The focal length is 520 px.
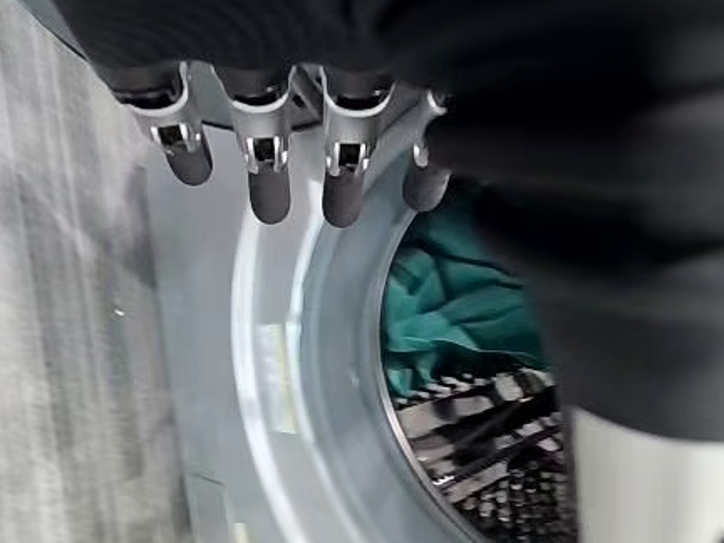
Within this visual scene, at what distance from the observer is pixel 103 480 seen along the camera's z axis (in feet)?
1.717

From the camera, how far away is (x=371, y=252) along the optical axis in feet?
1.244

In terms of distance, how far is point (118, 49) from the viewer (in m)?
0.083

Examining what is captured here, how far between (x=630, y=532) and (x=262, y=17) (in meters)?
0.092

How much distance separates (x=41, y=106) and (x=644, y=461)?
0.632 meters

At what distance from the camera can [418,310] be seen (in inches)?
16.23

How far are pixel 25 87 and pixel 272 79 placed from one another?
1.820 ft

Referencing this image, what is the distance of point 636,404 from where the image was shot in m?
0.070

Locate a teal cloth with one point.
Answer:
(453, 315)

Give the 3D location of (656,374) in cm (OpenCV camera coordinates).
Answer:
(3.5, 1.2, 6.6)

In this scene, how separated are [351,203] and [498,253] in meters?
0.113

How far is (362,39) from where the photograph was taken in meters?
0.070

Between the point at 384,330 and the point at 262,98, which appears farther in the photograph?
the point at 384,330

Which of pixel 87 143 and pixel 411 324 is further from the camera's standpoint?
pixel 87 143

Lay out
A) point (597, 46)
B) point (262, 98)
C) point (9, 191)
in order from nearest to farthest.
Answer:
point (597, 46) < point (262, 98) < point (9, 191)

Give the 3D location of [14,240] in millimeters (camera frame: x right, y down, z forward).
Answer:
(-349, -31, 500)

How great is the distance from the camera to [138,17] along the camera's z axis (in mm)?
74

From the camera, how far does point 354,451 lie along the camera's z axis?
1.292ft
